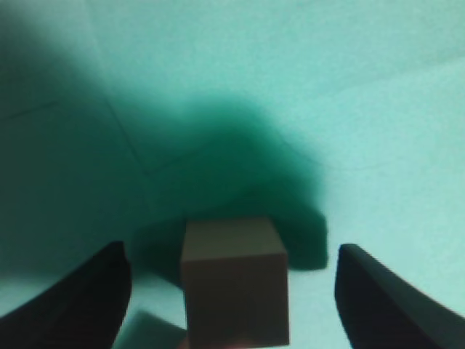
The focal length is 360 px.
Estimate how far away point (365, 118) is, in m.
0.124
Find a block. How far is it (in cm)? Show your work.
Pixel: (233, 258)
Edge pixels: (183, 285), (287, 281)
Apparent size = sqrt((287 - 183)^2 + (285 - 281)^2) = 104 px
Actual size ≈ 2.9 cm
Distance from the camera = focal length * actual size / apparent size = 360 * 2.9 / 104 = 10.0 cm
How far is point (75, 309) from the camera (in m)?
0.082
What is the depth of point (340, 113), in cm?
12.3
